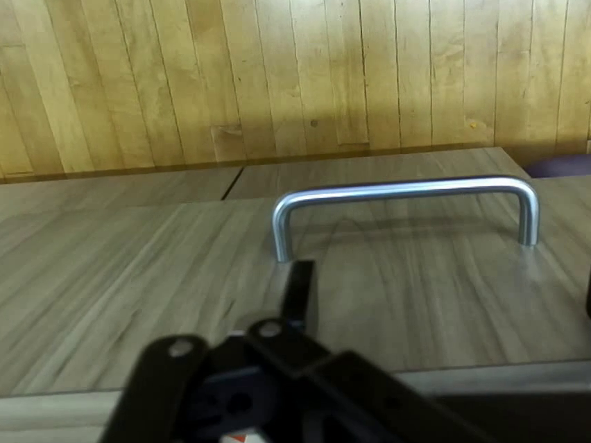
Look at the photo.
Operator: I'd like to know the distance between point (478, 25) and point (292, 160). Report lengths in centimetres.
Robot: 40.5
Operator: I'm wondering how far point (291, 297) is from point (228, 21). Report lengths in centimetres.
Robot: 84.3
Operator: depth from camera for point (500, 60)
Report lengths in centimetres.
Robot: 86.2
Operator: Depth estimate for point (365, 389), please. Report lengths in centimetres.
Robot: 8.8
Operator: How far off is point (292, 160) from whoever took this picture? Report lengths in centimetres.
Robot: 95.8
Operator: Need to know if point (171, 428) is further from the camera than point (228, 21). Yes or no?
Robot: No
